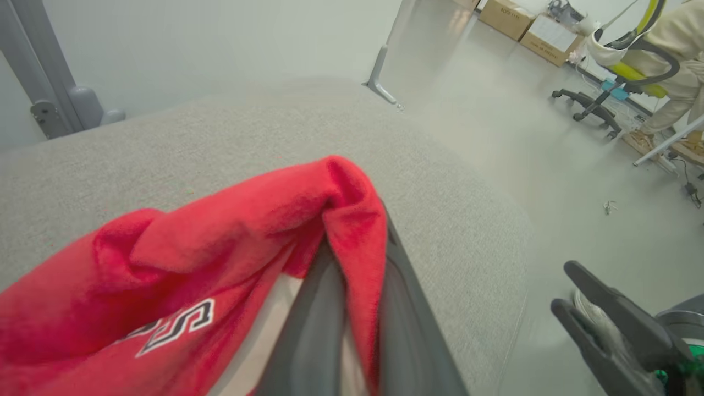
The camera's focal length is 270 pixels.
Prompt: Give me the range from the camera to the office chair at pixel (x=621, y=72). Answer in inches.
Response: 71.4

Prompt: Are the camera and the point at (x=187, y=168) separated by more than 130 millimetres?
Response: Yep.

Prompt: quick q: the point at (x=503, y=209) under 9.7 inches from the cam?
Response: Nope.

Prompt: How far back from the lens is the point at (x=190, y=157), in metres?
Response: 0.288

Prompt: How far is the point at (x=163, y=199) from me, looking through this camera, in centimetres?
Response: 24.5

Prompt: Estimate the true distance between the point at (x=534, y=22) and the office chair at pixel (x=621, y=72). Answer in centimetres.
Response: 138.0

